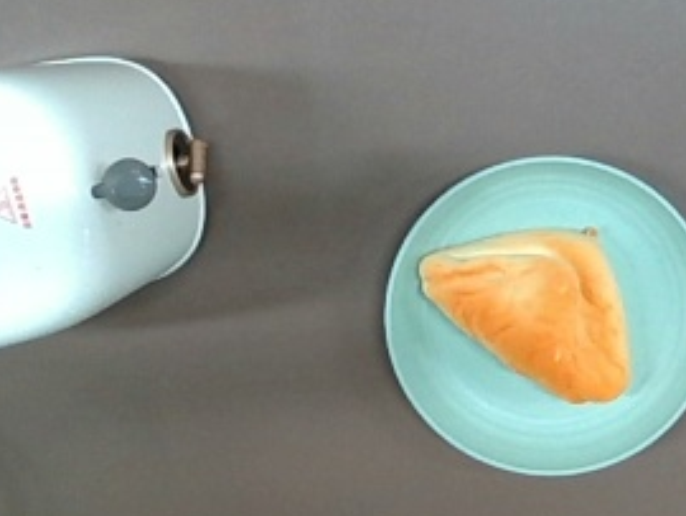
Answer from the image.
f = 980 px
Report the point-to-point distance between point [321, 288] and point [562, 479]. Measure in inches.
Estimated: 7.7 inches.
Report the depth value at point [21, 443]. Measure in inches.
It's roughly 26.9 inches from the lens.
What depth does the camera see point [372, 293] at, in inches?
Close to 24.4 inches.
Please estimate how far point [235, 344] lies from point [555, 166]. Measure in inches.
Straight line: 9.1 inches.
